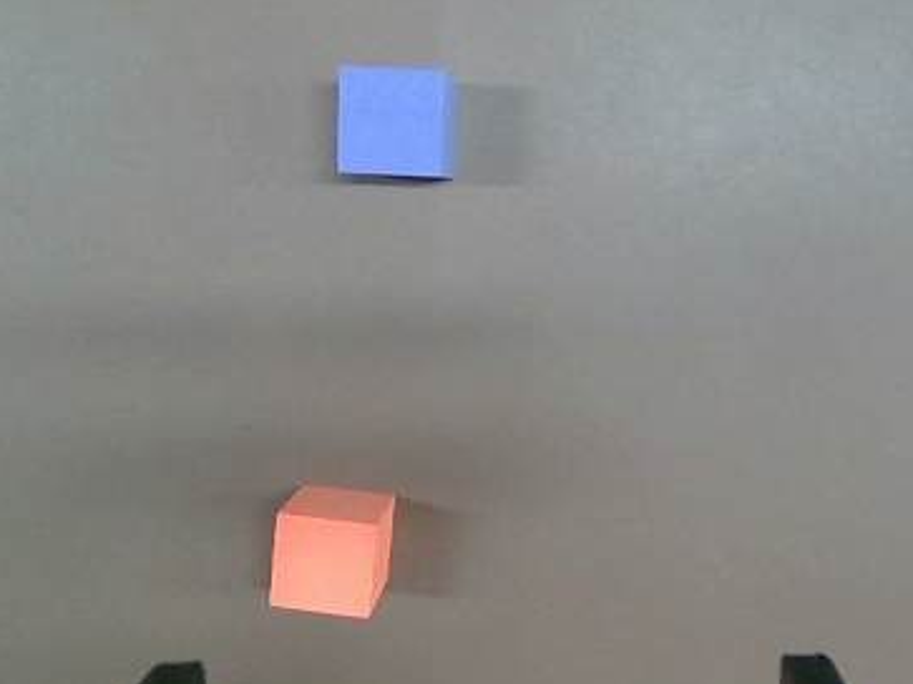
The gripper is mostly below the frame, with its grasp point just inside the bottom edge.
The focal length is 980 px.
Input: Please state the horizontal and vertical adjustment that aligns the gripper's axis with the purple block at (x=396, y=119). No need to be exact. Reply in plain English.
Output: It's 8 centimetres to the left and 13 centimetres up.
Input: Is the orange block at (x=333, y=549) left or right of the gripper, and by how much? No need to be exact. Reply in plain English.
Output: About 12 centimetres to the left.
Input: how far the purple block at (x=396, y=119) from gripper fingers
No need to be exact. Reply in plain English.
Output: 43 centimetres, roughly.
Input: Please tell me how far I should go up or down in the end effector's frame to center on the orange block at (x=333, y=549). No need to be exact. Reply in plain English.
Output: The gripper's vertical error to the orange block at (x=333, y=549), expressed in its own frame, is 13 centimetres down.
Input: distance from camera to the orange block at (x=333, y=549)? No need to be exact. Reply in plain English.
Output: It's roughly 58 centimetres from the lens.
